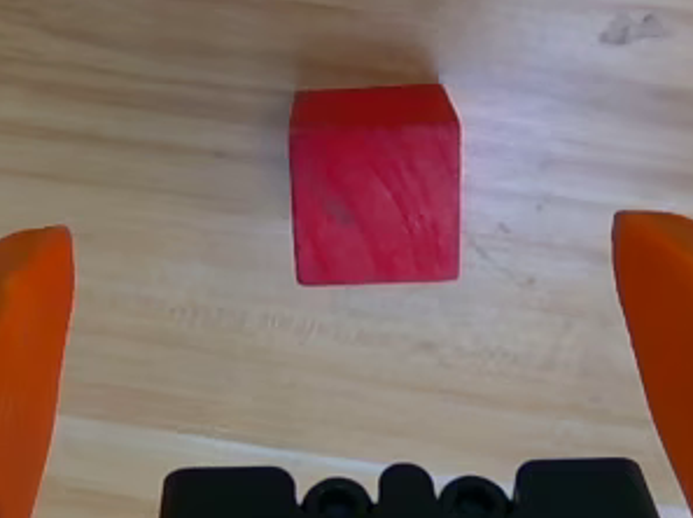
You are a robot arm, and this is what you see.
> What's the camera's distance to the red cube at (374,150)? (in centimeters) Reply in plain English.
The red cube at (374,150) has a depth from the camera of 21.2 cm.
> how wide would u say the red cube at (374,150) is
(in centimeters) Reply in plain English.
Width-wise, the red cube at (374,150) comes in at 3.8 cm.
